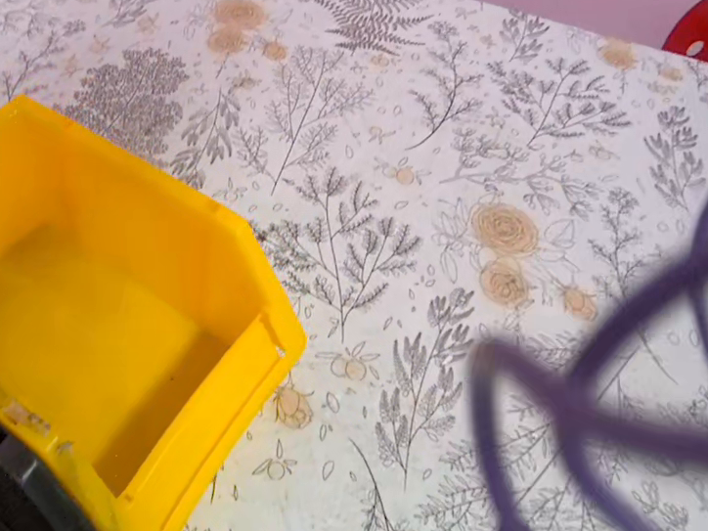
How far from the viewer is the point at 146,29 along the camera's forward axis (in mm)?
461

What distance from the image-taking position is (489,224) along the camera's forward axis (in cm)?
40.4

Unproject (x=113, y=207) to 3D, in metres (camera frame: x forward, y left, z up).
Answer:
(0.304, 0.118, 0.026)

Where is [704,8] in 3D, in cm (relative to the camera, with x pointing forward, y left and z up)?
(57.8, -28.0, 20.1)

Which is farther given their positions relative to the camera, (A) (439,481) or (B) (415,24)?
(B) (415,24)

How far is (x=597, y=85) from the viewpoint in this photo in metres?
0.498

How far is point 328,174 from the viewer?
405 mm

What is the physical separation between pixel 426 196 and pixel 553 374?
11.8 centimetres

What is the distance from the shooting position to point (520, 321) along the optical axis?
1.211 feet

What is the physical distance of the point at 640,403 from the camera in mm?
354

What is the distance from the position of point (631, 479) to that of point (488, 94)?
0.246 metres

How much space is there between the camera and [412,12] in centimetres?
52.2

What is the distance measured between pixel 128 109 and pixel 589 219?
0.293 m

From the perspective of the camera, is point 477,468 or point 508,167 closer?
point 477,468

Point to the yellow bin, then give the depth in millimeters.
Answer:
(126, 213), 303 millimeters

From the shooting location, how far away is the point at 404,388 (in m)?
0.333

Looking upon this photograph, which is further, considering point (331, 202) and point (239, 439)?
point (331, 202)

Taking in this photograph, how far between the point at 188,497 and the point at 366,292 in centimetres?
14.5
